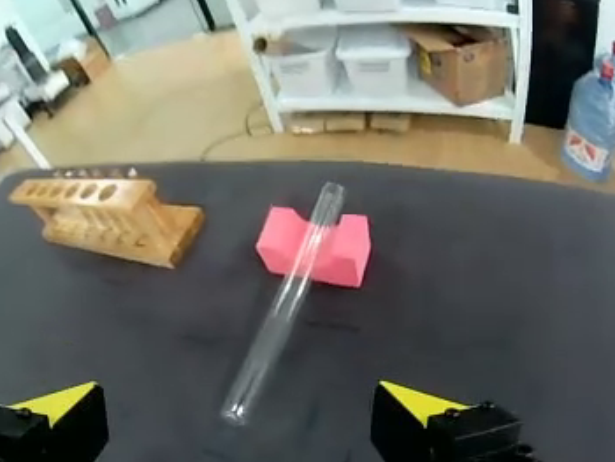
- how far is it pixel x=164, y=36 to pixel x=283, y=55
a: 114.7 inches
b: 61.2 inches
c: 32.7 inches
- a
- how far is it pixel x=266, y=239 to pixel x=102, y=220
a: 22.5 inches
b: 8.3 inches
c: 37.0 inches
d: 13.7 inches
- b
- how far is it pixel x=111, y=146 to pixel x=564, y=341
a: 99.3 inches
b: 45.4 inches
- a
- How far back from the lens is pixel x=266, y=239?
a: 17.2 inches
b: 11.3 inches
- b
- Given pixel x=102, y=220 and pixel x=368, y=431, return the one farther from the camera.
a: pixel x=368, y=431
b: pixel x=102, y=220
- b
- If you measured from the camera, would pixel x=164, y=36 or pixel x=283, y=55 be closer?
a: pixel x=283, y=55
b: pixel x=164, y=36
- a
- Say the depth of pixel x=564, y=341.
a: 8.8 inches
b: 12.6 inches
- a
- is the camera less than 50 inches away from pixel x=111, y=146
a: Yes
b: No
- b
